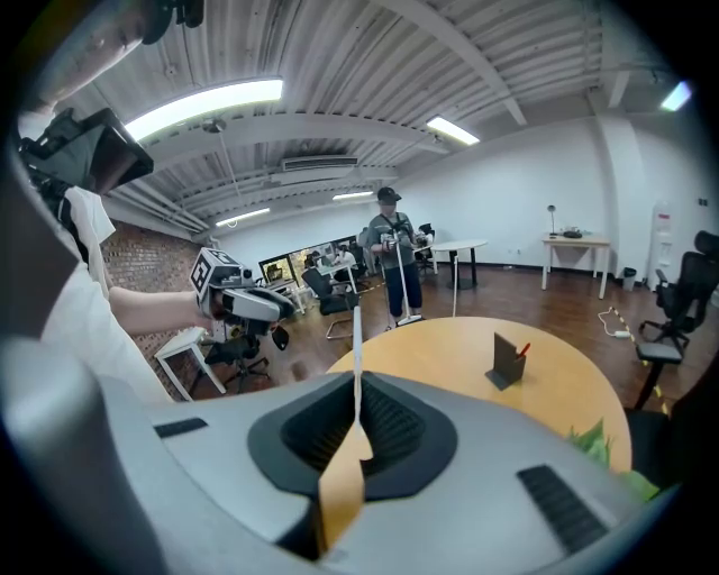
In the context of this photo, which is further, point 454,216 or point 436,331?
point 454,216

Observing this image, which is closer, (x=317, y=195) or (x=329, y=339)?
(x=329, y=339)

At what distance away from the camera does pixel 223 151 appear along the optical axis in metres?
1.610

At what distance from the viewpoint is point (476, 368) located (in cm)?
46.4

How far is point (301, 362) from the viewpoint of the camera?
1994mm

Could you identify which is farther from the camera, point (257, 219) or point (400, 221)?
point (257, 219)

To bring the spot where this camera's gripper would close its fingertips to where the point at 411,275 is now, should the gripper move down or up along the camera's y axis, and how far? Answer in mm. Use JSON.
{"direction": "up", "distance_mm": 162}

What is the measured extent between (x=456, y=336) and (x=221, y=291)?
0.796m

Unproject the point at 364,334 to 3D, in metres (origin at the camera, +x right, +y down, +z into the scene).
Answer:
(0.088, 0.673, 2.304)

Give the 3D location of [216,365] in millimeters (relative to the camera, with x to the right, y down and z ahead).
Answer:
(-2403, 1352, 2213)

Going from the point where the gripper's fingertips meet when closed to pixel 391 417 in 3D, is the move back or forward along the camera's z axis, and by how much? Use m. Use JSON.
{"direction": "back", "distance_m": 0.023}

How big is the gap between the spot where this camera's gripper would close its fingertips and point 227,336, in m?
0.262

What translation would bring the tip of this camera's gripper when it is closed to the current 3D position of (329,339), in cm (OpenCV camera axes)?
(-40.3, 72.4, 225.2)

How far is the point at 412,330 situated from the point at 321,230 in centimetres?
495.6

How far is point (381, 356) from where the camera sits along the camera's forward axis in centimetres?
68.2

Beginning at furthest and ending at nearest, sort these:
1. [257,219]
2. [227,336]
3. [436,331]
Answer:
[257,219] > [436,331] > [227,336]

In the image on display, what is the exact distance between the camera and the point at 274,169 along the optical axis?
8.256 ft

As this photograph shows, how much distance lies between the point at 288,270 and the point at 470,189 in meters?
5.393

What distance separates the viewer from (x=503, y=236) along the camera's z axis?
8.969 feet

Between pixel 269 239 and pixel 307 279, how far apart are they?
11.171ft

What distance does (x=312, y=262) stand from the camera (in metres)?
4.542

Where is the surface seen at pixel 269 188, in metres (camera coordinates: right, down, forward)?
(-1.751, -1.924, 2.837)

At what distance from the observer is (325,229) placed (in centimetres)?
515.3

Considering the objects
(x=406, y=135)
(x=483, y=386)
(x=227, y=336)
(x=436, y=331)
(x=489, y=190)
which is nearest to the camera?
(x=227, y=336)

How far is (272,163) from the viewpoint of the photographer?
2.486m

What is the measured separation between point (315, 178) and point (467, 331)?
365.2 cm

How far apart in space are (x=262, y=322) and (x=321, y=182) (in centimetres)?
410.1
